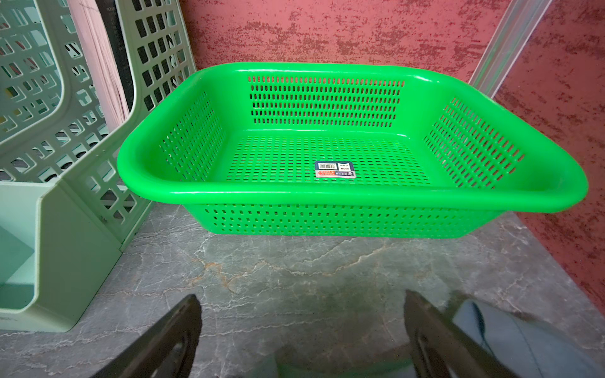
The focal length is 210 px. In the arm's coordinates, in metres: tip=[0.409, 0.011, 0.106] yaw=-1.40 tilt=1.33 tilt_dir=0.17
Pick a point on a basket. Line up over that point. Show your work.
Basket: at (326, 196)
Spot straight below the gripper: (299, 362)
Offset right in the image ≈ 0.018 m
Offset up in the image ≈ 0.064 m
Image right, in the arm's axes = (cos(yaw), sin(yaw)) = (cos(-1.40), sin(-1.40)) = (0.170, -0.985)
Image up, in the arm's axes = (-sin(yaw), cos(yaw)) = (0.985, 0.170)
Move = offset right × image right + offset up × image up = 0.018 × (0.170, -0.985) + 0.064 × (0.985, 0.170) = (0.066, -0.007) m
Target = tip + move = (0.409, 0.011) + (0.066, -0.007) = (0.475, 0.004) m
Length of the move = √(0.066² + (-0.007)²) = 0.066 m
Already lined up (within 0.02 m)? 0.066 ≥ 0.02, so no
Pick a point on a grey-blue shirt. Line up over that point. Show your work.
Grey-blue shirt: at (511, 336)
Spot straight below the gripper: (299, 362)
Offset right in the image ≈ 0.171 m
Offset up in the image ≈ 0.018 m
Image right, in the arm's axes = (cos(yaw), sin(yaw)) = (cos(-1.40), sin(-1.40)) = (0.170, -0.985)
Image up, in the arm's axes = (-sin(yaw), cos(yaw)) = (0.985, 0.170)
Move = offset right × image right + offset up × image up = 0.171 × (0.170, -0.985) + 0.018 × (0.985, 0.170) = (0.047, -0.165) m
Target = tip + move = (0.409, 0.011) + (0.047, -0.165) = (0.456, -0.154) m
Length of the move = √(0.047² + (-0.165)²) = 0.172 m
Already lined up (within 0.02 m)? 0.172 ≥ 0.02, so no
